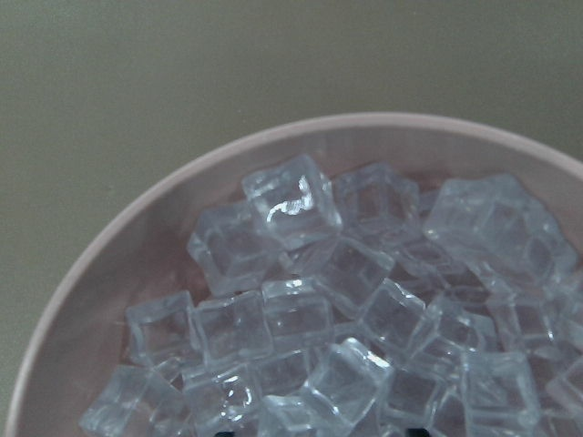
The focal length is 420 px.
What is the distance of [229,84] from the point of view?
0.21 meters

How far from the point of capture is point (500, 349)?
0.15 metres

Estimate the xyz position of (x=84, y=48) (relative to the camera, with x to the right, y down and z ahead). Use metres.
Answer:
(-0.105, -0.087, 0.213)

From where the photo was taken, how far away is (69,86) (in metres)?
0.21

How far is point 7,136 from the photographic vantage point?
0.709 feet

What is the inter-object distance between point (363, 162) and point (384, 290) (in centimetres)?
4.8

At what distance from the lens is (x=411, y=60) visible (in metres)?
0.20

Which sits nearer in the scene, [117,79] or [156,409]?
[156,409]

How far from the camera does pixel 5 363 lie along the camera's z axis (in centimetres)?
21.5

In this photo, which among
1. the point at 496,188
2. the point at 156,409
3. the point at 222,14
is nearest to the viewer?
the point at 496,188

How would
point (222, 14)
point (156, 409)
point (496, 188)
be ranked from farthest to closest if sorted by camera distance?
point (222, 14) > point (156, 409) > point (496, 188)

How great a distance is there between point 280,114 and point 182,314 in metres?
0.11

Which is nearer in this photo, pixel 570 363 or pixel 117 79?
pixel 570 363

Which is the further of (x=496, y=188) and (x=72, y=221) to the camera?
(x=72, y=221)

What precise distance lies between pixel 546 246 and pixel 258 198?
0.283 ft

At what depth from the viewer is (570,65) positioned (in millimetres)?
196

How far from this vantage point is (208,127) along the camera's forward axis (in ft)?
0.68

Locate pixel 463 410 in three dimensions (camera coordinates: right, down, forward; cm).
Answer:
(5.7, 6.3, 14.1)

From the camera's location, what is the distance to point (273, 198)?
0.13 m

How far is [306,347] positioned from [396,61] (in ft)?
0.46

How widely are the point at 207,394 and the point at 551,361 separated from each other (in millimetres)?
115

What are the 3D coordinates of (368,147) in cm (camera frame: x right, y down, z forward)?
(2.2, -2.1, 12.1)

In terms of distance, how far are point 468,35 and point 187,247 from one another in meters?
0.16
